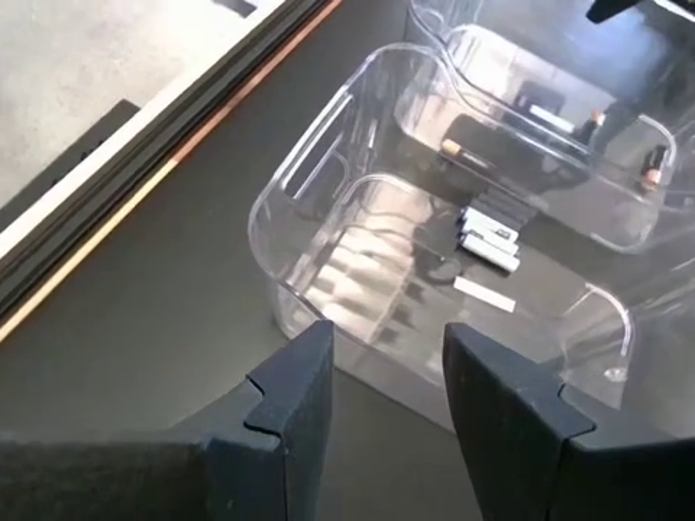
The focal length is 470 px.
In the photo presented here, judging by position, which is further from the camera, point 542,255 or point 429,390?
point 542,255

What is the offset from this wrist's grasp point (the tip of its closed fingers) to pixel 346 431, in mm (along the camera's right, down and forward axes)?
(-11, 78, 157)

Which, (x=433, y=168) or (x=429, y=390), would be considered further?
(x=433, y=168)

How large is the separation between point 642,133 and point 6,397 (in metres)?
0.507

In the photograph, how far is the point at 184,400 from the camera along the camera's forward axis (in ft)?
0.854

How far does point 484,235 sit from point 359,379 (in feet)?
0.434

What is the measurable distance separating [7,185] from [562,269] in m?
1.338

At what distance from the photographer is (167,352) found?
0.886ft

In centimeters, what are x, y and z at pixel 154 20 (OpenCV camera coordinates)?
(-61.6, -76.3, 148.7)

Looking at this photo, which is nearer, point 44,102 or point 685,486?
point 685,486

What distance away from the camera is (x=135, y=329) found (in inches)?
10.72

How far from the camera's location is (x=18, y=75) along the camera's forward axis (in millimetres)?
1321

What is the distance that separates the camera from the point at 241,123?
1.148 feet

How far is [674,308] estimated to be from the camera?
12.07 inches

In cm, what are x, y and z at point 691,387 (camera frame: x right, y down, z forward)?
(19.2, 7.1, 25.8)

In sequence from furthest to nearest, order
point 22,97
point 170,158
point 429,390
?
point 22,97
point 170,158
point 429,390

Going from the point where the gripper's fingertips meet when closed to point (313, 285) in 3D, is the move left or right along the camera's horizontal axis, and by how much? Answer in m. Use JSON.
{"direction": "left", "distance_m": 0.032}

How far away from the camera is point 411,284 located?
31.0cm

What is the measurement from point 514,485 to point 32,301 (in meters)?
0.284

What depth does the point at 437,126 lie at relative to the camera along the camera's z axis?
1.120 ft

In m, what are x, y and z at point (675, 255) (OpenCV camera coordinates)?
(0.231, -0.004, 0.327)

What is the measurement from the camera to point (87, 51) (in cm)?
139.8

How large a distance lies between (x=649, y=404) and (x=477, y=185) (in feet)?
0.595

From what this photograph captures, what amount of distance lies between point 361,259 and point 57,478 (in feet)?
0.920

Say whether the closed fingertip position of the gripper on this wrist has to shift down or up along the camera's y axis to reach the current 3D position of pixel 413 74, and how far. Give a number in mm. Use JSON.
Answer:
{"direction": "up", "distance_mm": 135}

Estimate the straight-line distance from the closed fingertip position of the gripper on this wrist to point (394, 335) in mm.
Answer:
186

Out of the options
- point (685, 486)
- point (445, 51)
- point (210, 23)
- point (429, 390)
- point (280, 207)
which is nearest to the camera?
point (685, 486)
